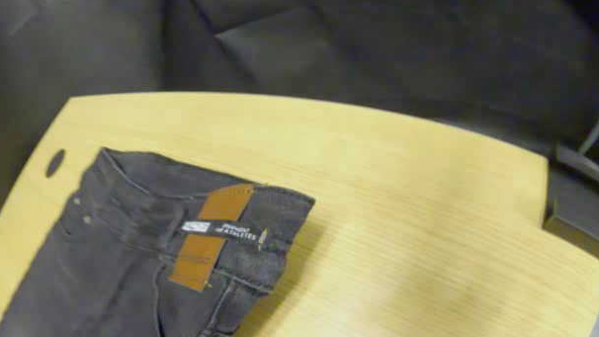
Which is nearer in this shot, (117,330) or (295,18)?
(117,330)

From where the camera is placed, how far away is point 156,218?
0.740 ft

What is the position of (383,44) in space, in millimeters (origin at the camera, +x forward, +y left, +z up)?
(725, -233, 349)

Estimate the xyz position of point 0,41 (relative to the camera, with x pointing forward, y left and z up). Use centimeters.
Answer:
(34.9, 48.3, 32.0)

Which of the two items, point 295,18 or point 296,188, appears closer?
point 296,188

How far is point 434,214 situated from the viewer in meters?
0.185

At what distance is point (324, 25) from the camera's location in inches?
28.85

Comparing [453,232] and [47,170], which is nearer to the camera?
[453,232]

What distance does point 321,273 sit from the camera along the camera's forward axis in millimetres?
183

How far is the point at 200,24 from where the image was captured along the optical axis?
2.435ft

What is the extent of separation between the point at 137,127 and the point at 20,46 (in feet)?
1.252

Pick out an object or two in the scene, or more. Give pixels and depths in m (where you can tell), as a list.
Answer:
- waist (201, 197)
- wooden table (419, 267): 0.170 m
- dark jeans (103, 307)

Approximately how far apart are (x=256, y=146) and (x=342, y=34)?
62.8 centimetres

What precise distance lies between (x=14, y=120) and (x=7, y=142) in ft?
0.170

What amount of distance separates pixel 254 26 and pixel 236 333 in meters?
0.804

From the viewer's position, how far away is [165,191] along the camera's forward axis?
0.799 ft

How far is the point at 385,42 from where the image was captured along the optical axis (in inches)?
28.19

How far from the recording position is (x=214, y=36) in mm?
798
